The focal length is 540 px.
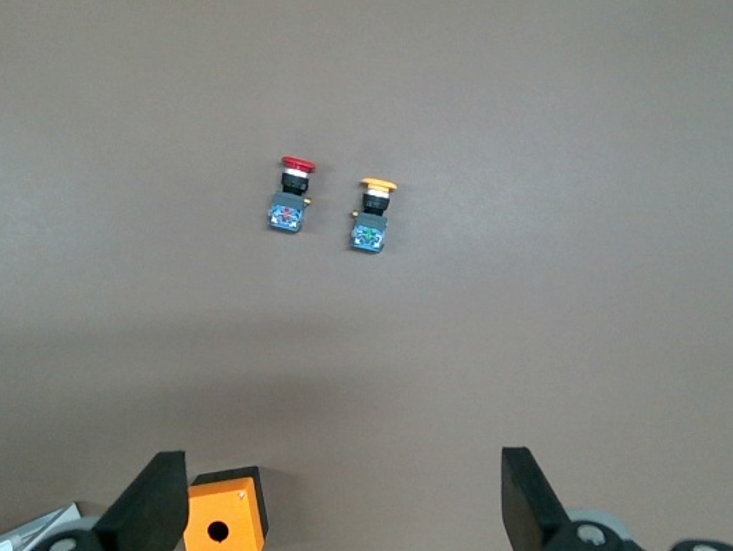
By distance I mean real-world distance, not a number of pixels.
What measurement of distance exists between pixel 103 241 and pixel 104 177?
7.1 centimetres

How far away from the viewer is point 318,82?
23.33 inches

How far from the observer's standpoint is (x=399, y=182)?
0.599 metres

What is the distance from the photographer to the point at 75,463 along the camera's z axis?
61.7cm

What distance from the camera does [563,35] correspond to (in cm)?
58.8

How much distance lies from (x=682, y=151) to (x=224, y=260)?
534mm

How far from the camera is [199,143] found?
1.957 ft

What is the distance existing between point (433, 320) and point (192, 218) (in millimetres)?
294

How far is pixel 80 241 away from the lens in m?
0.603

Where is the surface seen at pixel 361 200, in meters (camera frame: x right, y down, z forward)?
(-0.005, -0.085, 0.600)

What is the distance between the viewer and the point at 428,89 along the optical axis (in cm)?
59.3

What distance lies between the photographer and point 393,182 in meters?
0.598

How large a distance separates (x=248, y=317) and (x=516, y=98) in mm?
390

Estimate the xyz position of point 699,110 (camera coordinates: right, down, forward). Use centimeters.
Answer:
(38.0, -18.9, 59.2)

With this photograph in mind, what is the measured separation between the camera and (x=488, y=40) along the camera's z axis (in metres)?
0.589

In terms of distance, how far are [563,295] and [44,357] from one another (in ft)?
1.941

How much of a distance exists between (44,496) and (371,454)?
37.5 centimetres

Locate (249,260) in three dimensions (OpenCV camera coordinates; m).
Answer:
(-0.131, -0.017, 0.604)
